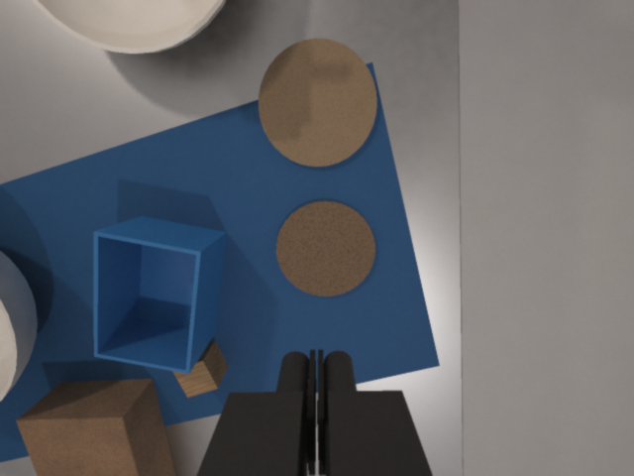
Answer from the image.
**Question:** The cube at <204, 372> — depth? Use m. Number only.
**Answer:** 0.274

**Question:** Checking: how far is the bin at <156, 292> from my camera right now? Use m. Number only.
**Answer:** 0.286

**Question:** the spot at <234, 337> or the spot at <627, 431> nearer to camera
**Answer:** spot at <234, 337>

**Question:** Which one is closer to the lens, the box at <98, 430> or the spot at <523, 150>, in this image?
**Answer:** box at <98, 430>

